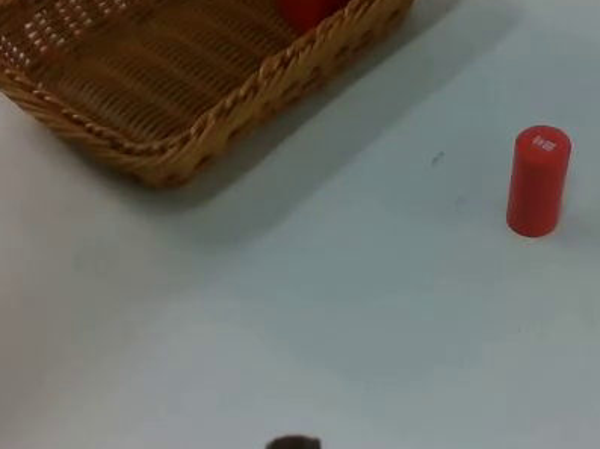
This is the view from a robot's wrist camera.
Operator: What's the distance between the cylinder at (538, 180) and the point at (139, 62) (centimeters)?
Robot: About 28.2 centimeters
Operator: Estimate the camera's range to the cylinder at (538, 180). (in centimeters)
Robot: About 46.9 centimeters
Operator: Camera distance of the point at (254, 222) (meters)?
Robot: About 0.529 meters
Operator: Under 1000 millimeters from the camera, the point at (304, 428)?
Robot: Yes
